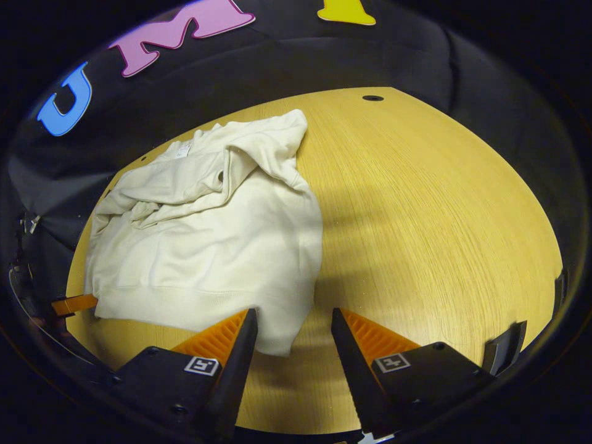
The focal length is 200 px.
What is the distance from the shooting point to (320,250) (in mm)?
177

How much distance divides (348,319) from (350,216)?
0.112 meters

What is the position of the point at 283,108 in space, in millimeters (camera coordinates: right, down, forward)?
(-26, -330, 428)

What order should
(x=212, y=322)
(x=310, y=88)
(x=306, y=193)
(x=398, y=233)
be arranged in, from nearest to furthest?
(x=212, y=322) < (x=398, y=233) < (x=306, y=193) < (x=310, y=88)

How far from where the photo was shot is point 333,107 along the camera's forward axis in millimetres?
378

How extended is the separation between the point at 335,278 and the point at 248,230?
0.100 m

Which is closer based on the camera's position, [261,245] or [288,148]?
[261,245]

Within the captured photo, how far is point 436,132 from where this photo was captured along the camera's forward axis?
26.0 cm

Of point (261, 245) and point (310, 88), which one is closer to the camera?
point (261, 245)

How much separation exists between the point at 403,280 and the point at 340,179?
147 mm

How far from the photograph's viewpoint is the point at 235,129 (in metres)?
0.368

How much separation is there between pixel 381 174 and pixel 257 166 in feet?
0.523

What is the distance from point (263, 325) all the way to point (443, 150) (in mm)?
354

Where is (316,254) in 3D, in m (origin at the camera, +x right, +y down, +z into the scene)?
(0.019, 0.033, 0.174)

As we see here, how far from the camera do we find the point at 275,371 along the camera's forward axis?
0.375 feet

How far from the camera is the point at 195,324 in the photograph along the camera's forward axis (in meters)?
0.142

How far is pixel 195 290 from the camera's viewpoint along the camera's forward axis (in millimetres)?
158

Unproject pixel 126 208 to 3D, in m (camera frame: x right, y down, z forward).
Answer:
(-0.322, -0.032, 0.273)

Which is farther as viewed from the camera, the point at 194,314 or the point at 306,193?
the point at 306,193

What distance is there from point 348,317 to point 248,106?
24.42 inches

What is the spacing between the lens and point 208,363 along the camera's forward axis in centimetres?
6.1

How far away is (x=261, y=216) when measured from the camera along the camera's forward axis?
20.7cm

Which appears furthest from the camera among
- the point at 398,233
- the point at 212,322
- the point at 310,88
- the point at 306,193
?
the point at 310,88
